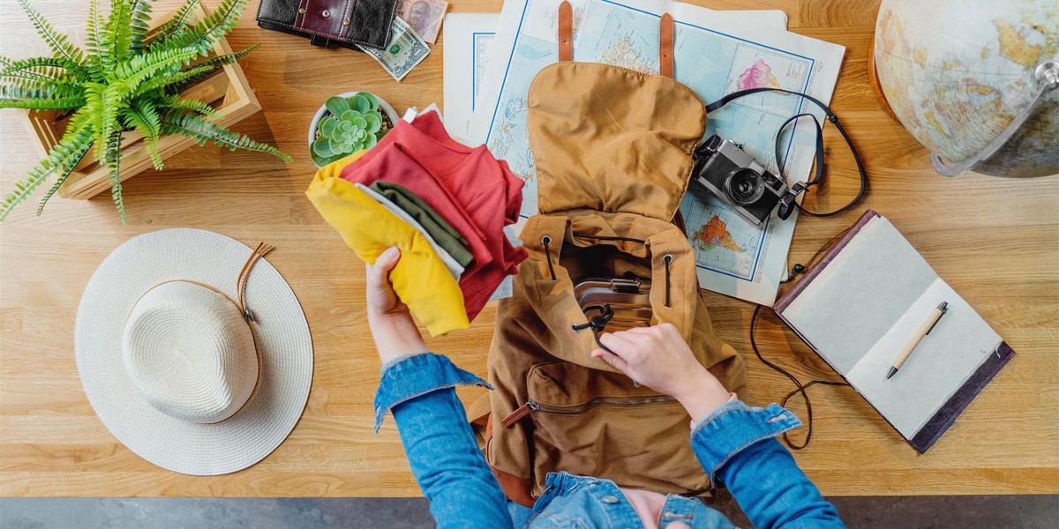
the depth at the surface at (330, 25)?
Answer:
1069 mm.
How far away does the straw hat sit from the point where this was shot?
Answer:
1042 mm.
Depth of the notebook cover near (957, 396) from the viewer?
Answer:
1083 mm.
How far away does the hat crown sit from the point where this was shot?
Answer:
1044 mm.
